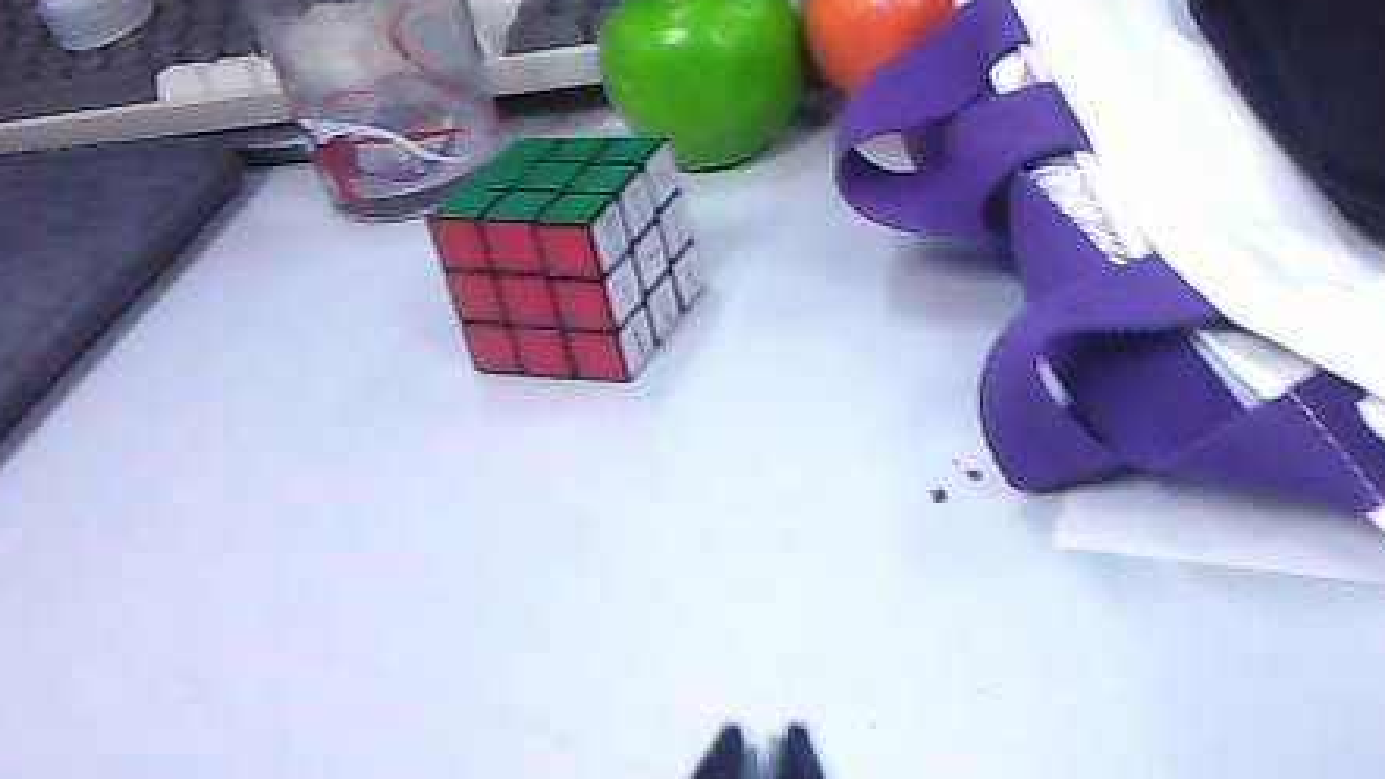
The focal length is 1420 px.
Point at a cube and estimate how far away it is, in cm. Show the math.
Location: (566, 246)
Endpoints: (441, 259), (695, 259)
Span in the image = 695 − 441 = 254 px
Actual span ≈ 8.1 cm
Depth = focal length × actual span ÷ span in the image = 1420 × 8.1 ÷ 254 = 45.3 cm
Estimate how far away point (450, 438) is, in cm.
43.4
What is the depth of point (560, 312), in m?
0.439
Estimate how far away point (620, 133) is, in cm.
61.9
